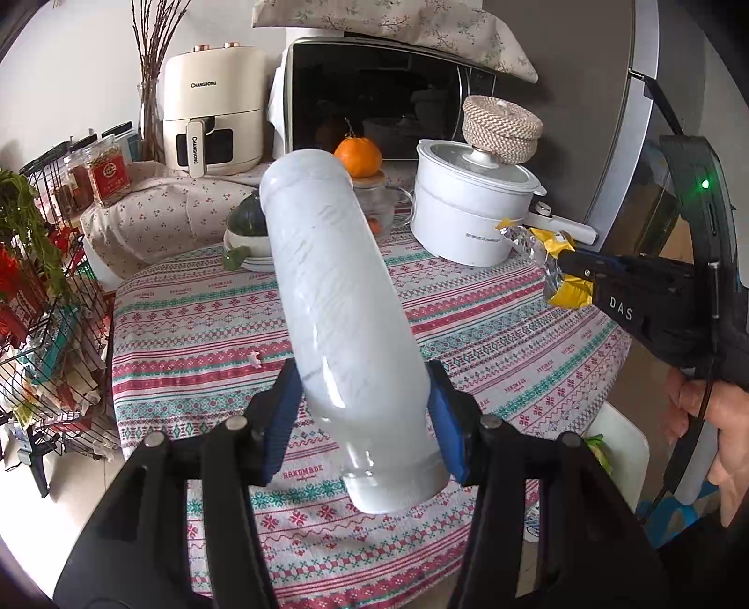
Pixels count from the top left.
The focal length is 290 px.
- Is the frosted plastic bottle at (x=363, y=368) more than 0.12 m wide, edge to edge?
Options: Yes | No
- No
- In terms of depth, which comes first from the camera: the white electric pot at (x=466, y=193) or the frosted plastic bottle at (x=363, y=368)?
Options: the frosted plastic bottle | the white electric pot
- the frosted plastic bottle
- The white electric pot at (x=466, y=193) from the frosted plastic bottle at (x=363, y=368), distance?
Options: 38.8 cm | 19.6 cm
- 38.8 cm
